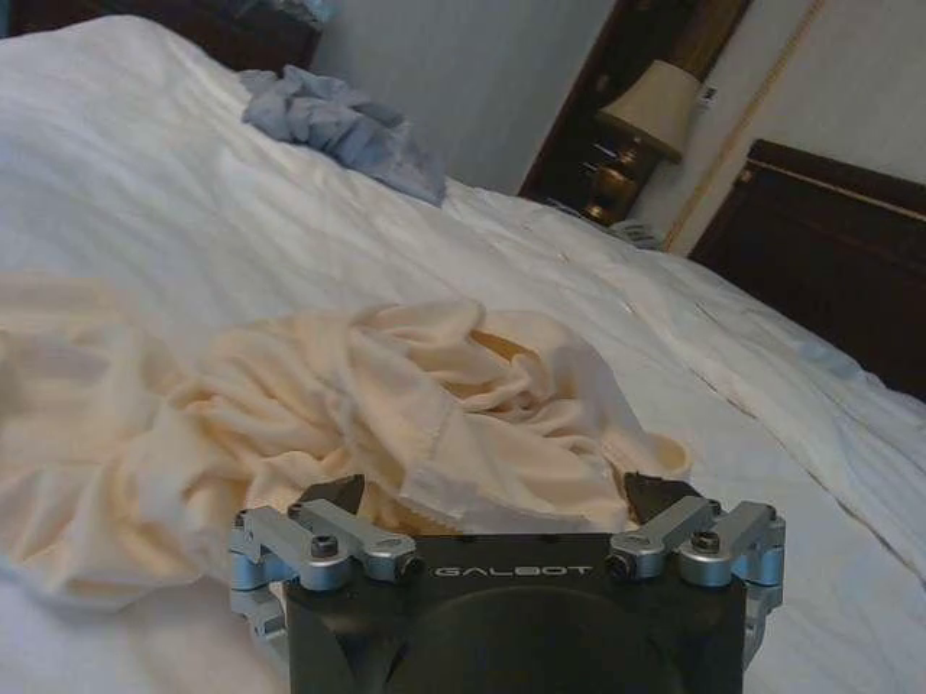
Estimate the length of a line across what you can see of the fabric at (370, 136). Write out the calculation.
Real size ≈ 53.4 cm
Edges: (241, 81), (441, 166)
Apparent size = √((441 − 241)² + (166 − 81)²) = 217 px
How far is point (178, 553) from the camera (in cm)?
22.0
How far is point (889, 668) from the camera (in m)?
0.41
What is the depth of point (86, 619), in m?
0.20
